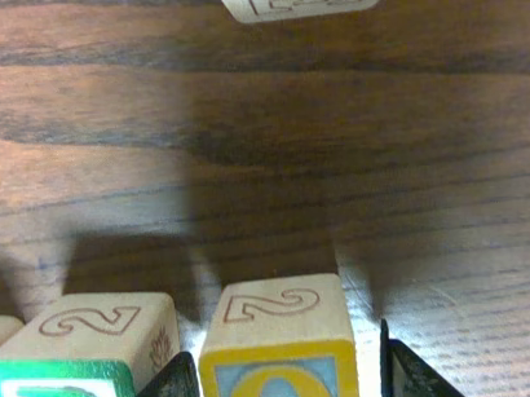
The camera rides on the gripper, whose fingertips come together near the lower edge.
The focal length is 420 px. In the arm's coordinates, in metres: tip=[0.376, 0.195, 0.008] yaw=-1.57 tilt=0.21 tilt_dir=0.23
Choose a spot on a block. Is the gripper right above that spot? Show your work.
Block: pixel (278, 373)
Spot straight below the gripper: (278, 384)
Error right in the image ≈ 0.001 m
Error up in the image ≈ 0.011 m
Image right, in the arm's axes = (cos(yaw), sin(yaw)) = (cos(-1.57), sin(-1.57)) = (0.001, -1.000)
Image up, in the arm's axes = (-sin(yaw), cos(yaw)) = (1.000, 0.001)
Move = error right · image right + error up · image up = 0.001 · (0.001, -1.000) + 0.011 · (1.000, 0.001) = (0.011, -0.001) m
New position = tip + move = (0.376, 0.195) + (0.011, -0.001) = (0.387, 0.194) m
Length of the move = √(0.011² + (-0.001)²) = 0.011 m
Lined up (within 0.02 m)? 0.011 < 0.02, so yes
